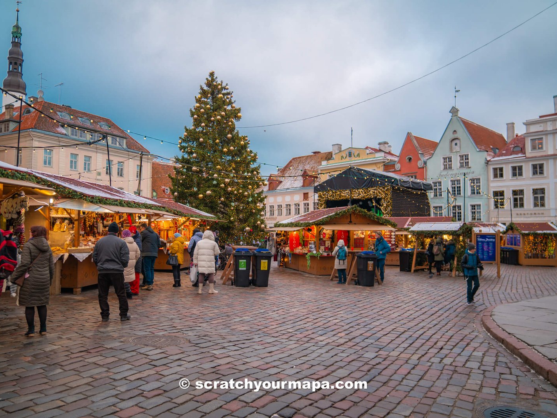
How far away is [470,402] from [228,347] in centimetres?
309

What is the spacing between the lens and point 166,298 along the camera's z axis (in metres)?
10.1

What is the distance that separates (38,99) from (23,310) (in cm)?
3839

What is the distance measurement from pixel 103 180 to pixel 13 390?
3840cm

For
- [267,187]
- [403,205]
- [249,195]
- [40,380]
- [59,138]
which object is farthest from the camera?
[267,187]

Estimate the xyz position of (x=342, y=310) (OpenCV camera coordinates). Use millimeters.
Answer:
(1397, 2223, 8994)

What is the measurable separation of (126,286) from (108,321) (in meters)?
2.50

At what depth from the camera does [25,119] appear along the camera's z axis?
3545 centimetres

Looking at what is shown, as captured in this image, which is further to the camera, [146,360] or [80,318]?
[80,318]

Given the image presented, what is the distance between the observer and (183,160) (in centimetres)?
2099

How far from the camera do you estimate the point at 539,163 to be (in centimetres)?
3719

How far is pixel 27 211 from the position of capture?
10.6 m

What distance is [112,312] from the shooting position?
805cm

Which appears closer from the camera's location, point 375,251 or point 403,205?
point 375,251

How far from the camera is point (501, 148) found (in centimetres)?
4571

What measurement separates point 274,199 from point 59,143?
24.8 m

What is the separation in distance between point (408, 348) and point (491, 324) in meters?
2.45

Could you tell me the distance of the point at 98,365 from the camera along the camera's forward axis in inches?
190

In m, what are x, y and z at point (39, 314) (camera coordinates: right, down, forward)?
(-3.65, 1.61, 6.21)

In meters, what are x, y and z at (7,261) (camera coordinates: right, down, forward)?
(-3.06, 0.60, 4.59)

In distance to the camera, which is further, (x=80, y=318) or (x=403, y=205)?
(x=403, y=205)

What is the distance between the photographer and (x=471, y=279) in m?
10.1

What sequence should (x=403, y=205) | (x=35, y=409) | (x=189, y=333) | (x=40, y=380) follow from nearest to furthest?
1. (x=35, y=409)
2. (x=40, y=380)
3. (x=189, y=333)
4. (x=403, y=205)
